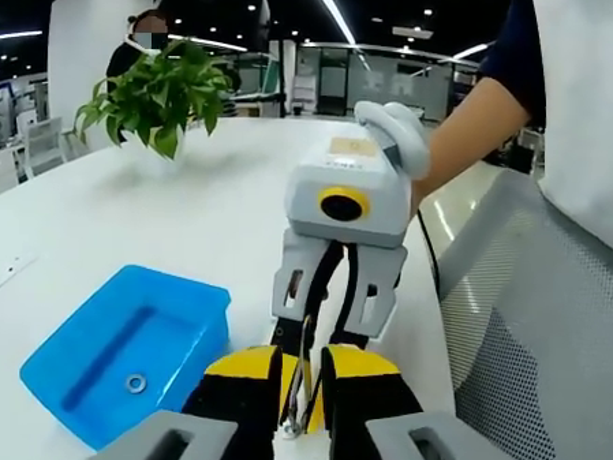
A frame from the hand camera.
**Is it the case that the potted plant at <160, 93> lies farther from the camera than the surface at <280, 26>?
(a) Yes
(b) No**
(b)

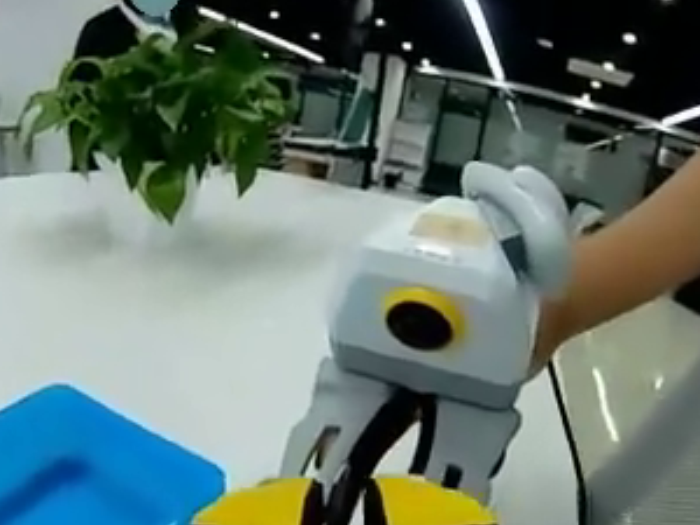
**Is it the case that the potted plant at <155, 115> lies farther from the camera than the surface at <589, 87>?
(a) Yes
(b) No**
(b)

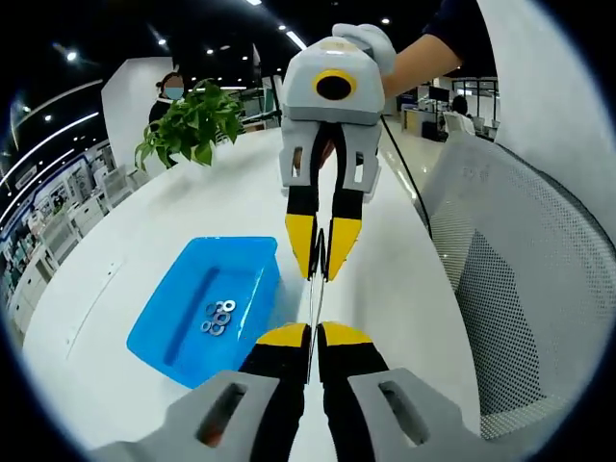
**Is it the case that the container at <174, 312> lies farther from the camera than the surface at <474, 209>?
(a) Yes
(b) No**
(b)

